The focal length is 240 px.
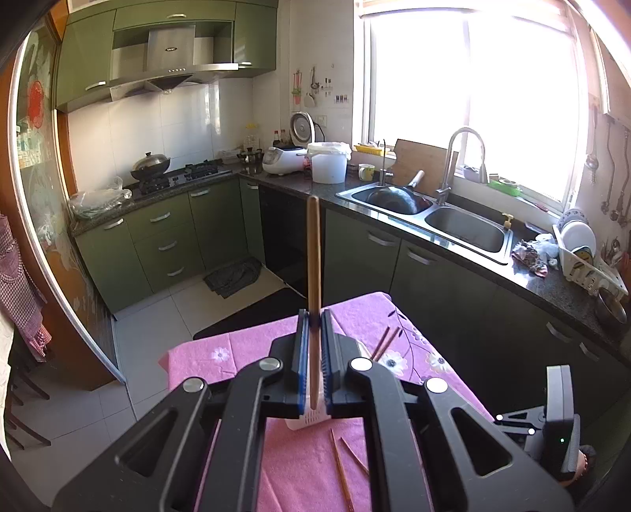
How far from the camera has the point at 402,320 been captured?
1.898ft

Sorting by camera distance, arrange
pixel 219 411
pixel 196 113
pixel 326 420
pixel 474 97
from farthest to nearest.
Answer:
pixel 196 113, pixel 474 97, pixel 326 420, pixel 219 411

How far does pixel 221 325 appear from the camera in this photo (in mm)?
1458

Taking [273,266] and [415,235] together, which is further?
[273,266]

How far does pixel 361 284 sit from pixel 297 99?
5.020 ft

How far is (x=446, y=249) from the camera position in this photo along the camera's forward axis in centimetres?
72.0

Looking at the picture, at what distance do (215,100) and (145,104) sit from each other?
0.65 meters

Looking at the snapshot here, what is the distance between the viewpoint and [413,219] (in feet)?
2.95

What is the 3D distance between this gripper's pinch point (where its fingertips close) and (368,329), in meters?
0.47

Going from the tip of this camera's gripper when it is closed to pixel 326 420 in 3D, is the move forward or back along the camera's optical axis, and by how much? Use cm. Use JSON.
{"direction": "forward", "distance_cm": 23.9}

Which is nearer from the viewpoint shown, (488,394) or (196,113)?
(488,394)

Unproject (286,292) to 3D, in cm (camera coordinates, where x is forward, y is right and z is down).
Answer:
(173.1, -19.0, 24.2)

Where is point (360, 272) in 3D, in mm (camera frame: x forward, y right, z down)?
(1101, 218, 66)

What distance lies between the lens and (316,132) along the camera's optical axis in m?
1.62

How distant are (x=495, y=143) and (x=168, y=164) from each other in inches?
81.70

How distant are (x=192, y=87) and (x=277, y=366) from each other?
229.4 centimetres

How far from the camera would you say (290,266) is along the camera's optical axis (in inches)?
62.14

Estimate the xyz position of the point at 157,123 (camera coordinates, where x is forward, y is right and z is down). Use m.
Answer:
(1.445, -1.267, -1.100)

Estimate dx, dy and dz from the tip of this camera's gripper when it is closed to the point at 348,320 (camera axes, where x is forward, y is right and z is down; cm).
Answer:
(45.6, 8.9, 11.9)

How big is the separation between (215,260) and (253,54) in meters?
1.71

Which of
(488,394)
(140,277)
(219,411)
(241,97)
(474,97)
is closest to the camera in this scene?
(219,411)

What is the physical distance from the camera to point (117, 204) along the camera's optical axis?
1184mm

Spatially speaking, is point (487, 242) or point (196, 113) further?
point (196, 113)

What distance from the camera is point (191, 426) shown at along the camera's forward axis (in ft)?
0.15

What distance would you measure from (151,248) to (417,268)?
160.0 centimetres

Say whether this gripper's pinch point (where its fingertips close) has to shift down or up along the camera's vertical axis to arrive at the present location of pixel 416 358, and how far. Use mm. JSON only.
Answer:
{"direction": "down", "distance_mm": 191}

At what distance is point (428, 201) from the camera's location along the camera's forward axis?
3.619ft
